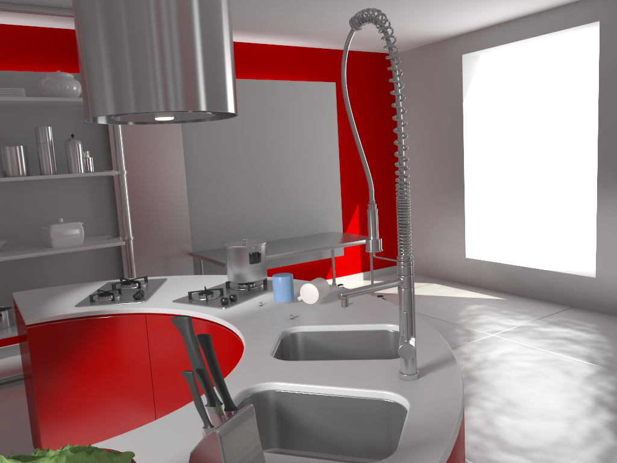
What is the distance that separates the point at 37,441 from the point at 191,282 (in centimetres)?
95

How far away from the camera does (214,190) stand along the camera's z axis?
4.84 m

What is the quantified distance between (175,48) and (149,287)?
3.61 ft

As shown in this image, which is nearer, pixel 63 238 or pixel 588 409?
pixel 588 409

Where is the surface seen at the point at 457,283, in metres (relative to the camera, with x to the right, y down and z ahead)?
(1.63, 0.57, 5.84)

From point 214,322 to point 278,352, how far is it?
1.37 ft

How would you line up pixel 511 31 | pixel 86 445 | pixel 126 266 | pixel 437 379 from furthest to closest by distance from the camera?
pixel 511 31
pixel 126 266
pixel 86 445
pixel 437 379

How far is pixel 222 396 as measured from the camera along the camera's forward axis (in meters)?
0.85

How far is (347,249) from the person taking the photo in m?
6.11

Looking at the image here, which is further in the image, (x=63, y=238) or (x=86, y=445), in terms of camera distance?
(x=63, y=238)

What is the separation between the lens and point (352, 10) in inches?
169

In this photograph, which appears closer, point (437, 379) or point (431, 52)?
point (437, 379)

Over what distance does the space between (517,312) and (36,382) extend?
3896 mm

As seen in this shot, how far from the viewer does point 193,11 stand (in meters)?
2.05

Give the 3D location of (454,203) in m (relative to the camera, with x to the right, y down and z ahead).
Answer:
(1.58, -0.30, 5.76)

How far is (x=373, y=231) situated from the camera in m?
1.39

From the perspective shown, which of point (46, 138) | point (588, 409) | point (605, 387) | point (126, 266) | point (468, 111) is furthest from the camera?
point (468, 111)

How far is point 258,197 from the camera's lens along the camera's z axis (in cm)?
510

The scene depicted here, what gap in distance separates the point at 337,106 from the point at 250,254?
3.90m

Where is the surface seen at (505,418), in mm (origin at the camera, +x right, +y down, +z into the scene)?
(1061, 1006, 2872)

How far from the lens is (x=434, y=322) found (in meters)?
4.57

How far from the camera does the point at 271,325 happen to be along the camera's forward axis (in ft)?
6.03

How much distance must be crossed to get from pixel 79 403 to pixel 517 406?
89.9 inches
